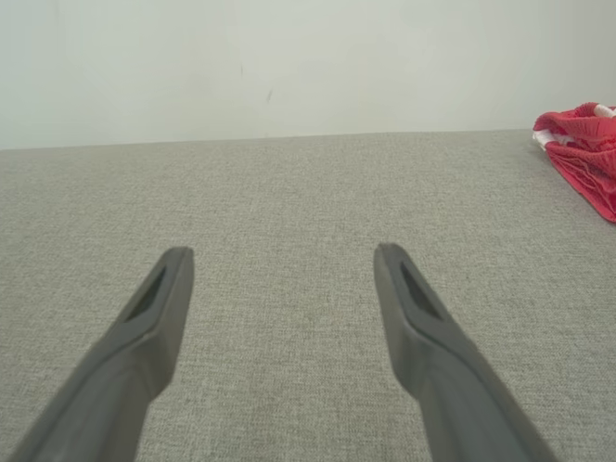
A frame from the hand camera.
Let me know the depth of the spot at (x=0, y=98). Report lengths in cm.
About 66.4 centimetres.
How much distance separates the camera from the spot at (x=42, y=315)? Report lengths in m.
I'd estimate 0.247 metres.
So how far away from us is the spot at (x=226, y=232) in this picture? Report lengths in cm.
30.2 centimetres, roughly.
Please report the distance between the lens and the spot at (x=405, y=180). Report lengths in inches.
13.8 inches or so.
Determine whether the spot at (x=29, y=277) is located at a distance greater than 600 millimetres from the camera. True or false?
False
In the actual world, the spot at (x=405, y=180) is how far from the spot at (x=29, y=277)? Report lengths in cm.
It's about 26.8 centimetres.
